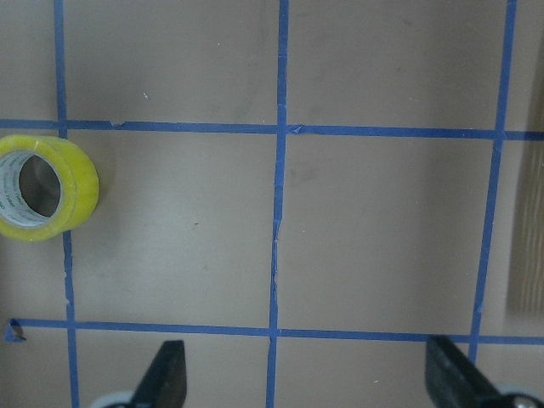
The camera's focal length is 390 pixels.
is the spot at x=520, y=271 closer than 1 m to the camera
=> yes
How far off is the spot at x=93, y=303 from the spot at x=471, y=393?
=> 0.460 m
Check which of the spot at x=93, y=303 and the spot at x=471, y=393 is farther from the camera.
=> the spot at x=93, y=303
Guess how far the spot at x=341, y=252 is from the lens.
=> 0.456 m
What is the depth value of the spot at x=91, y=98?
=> 0.434 m
